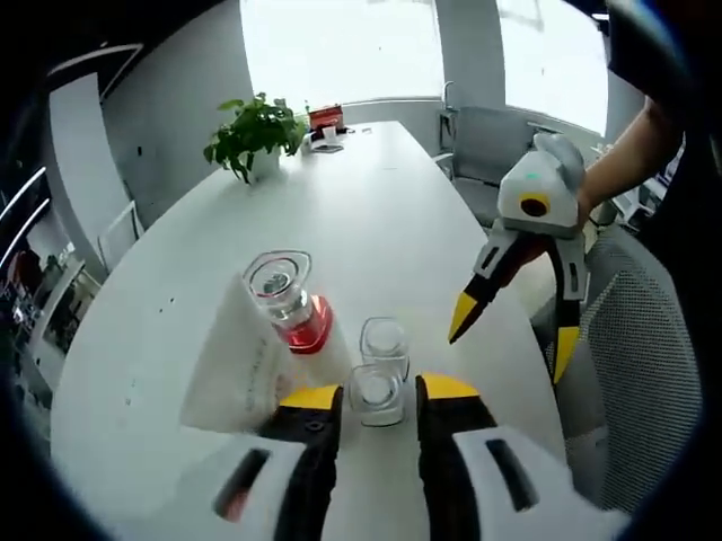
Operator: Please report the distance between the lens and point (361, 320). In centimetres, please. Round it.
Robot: Looks like 29 centimetres.
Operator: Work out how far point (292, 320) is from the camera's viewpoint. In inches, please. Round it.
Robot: Around 5 inches.
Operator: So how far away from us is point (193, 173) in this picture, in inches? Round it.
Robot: 82 inches, roughly.
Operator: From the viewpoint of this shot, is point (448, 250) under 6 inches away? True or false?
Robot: false
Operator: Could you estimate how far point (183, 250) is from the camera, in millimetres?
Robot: I'd say 495 millimetres.
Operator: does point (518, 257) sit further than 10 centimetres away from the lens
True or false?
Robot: true
